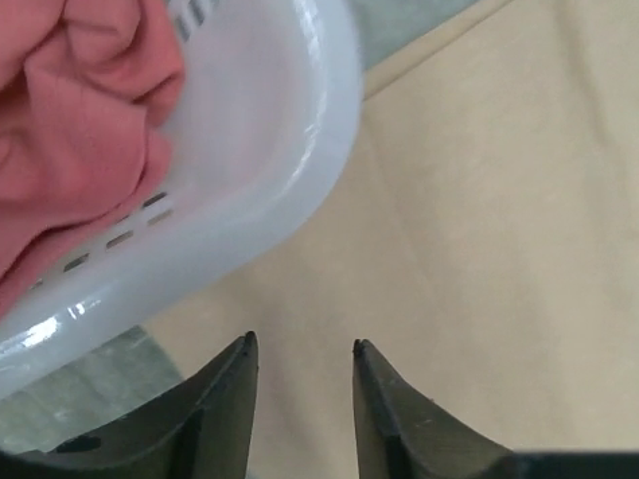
the basket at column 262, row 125 forward distance from tips along the gripper's pointing direction	2.1 cm.
the tan cloth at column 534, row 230 approach depth from fingertips	10.7 cm.
the tan cloth offset from gripper (L/R)	Right by 10.8 cm.
